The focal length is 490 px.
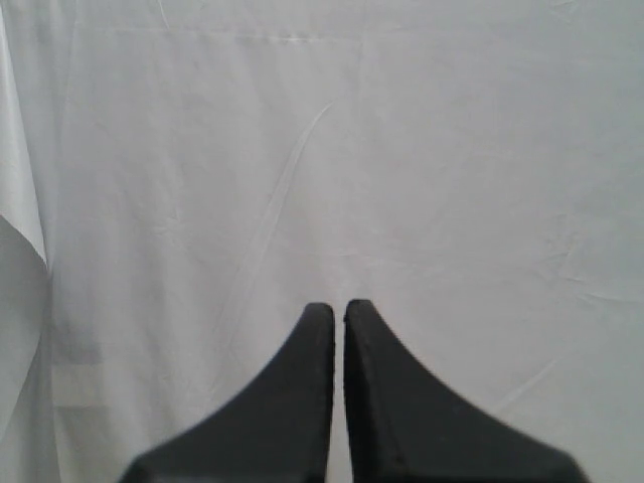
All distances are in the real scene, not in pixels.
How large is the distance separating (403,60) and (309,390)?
650 mm

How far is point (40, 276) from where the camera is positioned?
84.0cm

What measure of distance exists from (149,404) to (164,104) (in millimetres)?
492

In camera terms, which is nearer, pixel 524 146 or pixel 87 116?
pixel 524 146

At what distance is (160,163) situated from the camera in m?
0.77

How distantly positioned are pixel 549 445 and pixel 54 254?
808 mm

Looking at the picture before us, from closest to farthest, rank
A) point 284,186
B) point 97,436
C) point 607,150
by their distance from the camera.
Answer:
point 607,150, point 284,186, point 97,436

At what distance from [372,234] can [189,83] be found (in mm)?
354

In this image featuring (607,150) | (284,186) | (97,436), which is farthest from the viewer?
(97,436)

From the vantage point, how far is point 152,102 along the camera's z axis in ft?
2.50

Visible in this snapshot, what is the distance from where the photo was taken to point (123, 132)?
2.555ft

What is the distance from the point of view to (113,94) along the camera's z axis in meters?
0.78

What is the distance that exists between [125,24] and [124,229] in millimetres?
315

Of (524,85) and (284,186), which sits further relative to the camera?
(284,186)

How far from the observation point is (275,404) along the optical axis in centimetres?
7.4

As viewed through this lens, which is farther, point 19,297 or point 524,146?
point 19,297

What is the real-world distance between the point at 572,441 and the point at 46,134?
90.1 cm

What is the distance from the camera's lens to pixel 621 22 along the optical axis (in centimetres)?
60.4

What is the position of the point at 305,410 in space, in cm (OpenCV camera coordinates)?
(-0.2, 2.6, 6.9)

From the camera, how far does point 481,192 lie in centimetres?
66.1

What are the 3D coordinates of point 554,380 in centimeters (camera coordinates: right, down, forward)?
(30.9, 21.0, 66.1)

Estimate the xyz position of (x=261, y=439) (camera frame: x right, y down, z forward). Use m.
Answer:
(-0.008, 0.028, 0.064)

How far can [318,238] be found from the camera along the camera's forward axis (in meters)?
0.72
